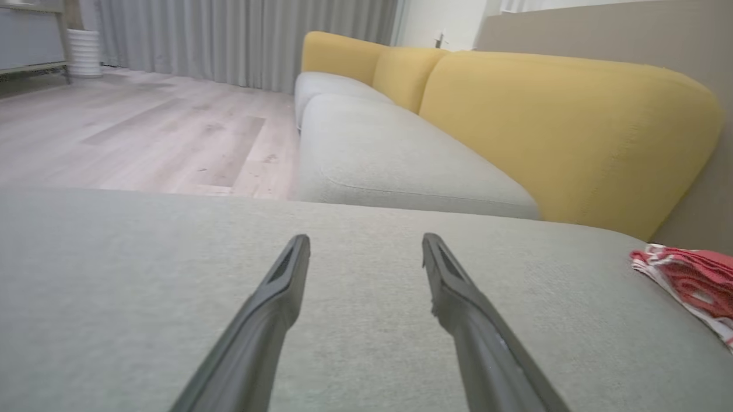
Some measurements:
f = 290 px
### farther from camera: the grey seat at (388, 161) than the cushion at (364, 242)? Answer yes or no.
Yes

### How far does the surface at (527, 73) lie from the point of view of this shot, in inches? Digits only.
33.9

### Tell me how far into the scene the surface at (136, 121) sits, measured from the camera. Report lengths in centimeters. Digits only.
159.2

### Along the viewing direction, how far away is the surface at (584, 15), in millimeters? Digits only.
1023

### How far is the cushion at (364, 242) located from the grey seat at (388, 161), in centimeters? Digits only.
36.6

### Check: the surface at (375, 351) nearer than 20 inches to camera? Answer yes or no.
Yes

